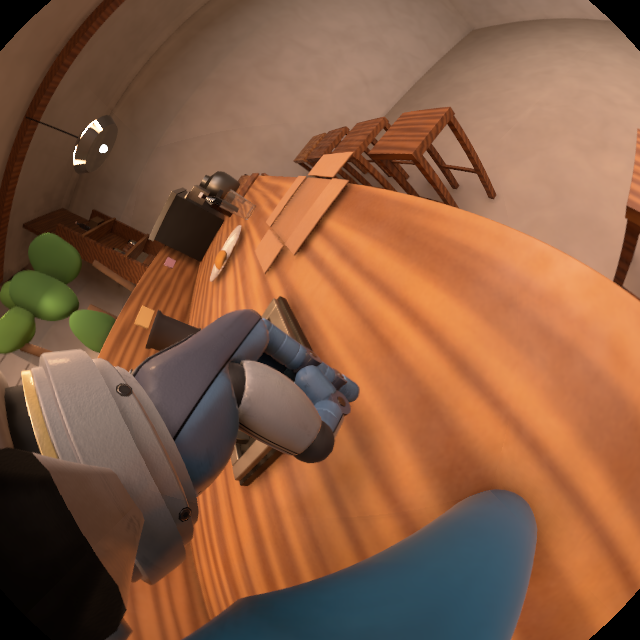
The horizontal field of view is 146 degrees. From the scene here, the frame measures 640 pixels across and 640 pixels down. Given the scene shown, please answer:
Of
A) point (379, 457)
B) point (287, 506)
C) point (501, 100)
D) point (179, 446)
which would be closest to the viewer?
point (179, 446)

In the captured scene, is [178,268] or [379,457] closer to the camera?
[379,457]

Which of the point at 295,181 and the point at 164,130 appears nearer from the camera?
the point at 295,181

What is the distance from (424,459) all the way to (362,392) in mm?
73

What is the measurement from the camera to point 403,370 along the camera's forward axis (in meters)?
0.169

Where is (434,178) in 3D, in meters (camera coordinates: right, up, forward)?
(0.568, 0.702, 1.024)

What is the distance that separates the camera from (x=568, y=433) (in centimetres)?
7.2

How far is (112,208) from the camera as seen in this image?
2274 mm

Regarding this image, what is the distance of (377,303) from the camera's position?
21.3cm

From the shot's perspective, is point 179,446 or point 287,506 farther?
point 287,506

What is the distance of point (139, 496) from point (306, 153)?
284.2 cm

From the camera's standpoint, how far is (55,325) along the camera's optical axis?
143.6 cm

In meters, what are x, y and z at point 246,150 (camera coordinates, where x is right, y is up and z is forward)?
(-0.934, 2.153, 2.603)

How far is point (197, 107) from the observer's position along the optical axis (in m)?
2.040

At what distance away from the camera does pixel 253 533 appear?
0.697 ft

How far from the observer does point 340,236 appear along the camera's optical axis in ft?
0.979

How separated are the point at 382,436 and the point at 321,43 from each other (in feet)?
13.898

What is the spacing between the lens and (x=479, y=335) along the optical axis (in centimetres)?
13.4

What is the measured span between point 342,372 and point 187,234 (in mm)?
1564

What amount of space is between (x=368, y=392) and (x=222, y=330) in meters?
0.131

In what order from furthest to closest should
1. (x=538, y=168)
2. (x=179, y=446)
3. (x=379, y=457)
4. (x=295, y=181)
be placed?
(x=538, y=168)
(x=295, y=181)
(x=379, y=457)
(x=179, y=446)

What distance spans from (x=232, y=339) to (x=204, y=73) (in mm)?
3745

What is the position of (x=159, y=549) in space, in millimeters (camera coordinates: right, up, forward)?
(-30, -43, 26)
